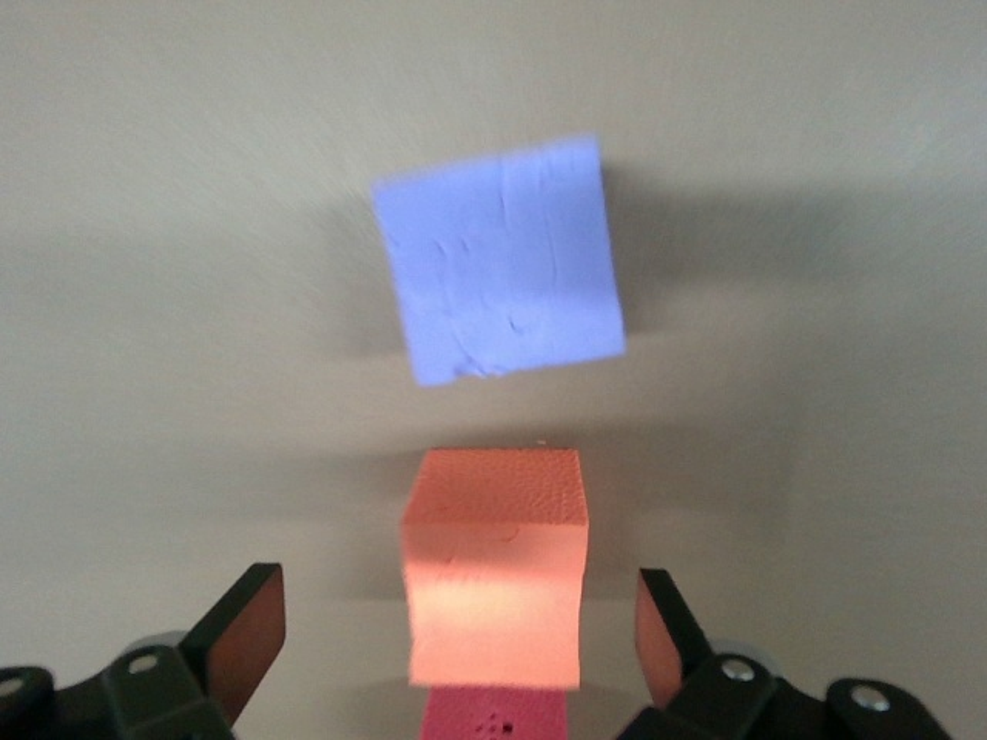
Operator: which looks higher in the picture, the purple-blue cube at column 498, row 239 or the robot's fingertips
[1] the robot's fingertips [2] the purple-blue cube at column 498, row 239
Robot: 2
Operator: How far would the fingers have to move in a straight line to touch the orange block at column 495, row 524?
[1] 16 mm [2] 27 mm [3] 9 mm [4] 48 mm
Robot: 2
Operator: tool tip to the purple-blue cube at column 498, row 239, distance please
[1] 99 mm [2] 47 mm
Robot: 1
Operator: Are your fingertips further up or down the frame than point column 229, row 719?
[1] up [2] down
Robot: 1
